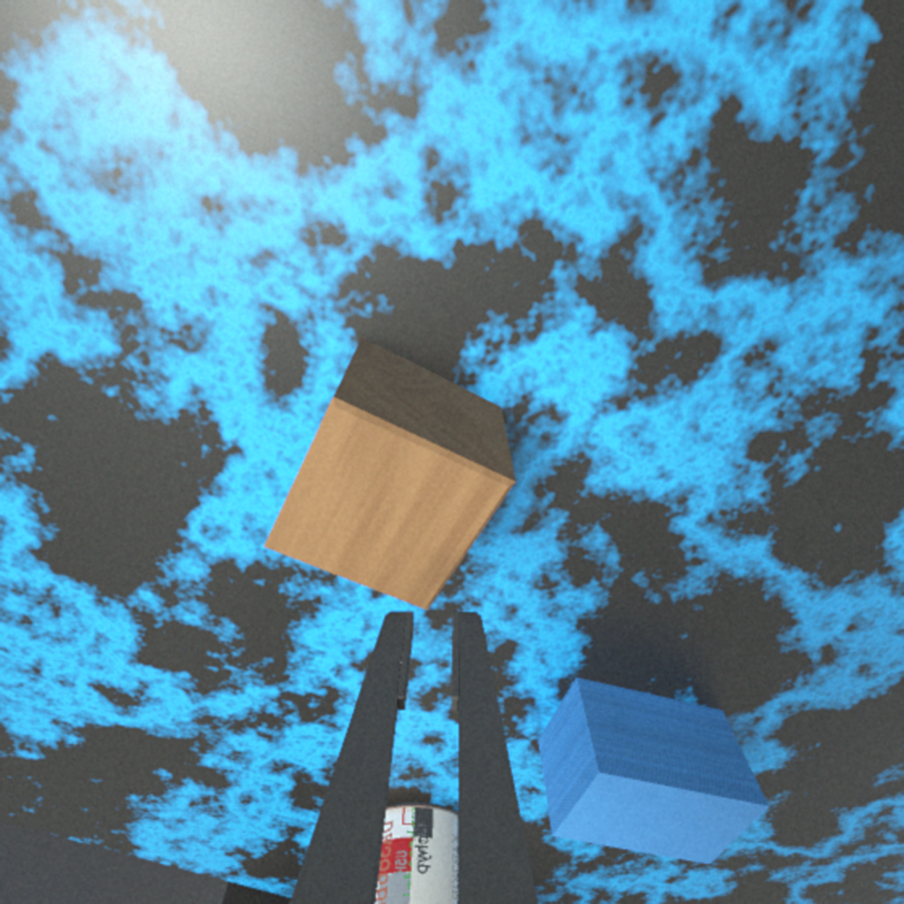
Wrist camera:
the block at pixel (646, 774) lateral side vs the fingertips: Right.
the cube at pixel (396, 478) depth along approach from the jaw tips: 2.7 cm.
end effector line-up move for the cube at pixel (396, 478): Left: 1.0 cm, up: 2.0 cm.
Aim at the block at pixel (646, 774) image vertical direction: Down.
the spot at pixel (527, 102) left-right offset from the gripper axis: Right: 2.2 cm.
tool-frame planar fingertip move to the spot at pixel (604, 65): Right: 4.1 cm, up: 11.1 cm.
